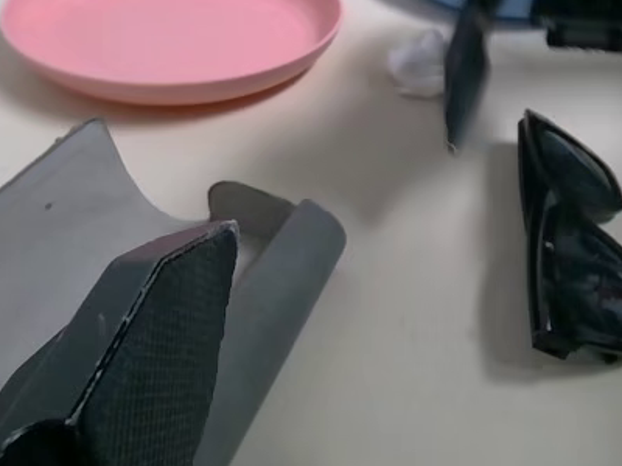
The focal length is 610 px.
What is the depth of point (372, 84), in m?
0.347
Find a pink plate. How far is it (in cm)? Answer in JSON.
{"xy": [150, 24], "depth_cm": 36.8}
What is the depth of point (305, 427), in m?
0.183
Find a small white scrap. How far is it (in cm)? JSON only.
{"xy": [415, 62], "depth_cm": 33.7}
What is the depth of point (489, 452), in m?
0.182
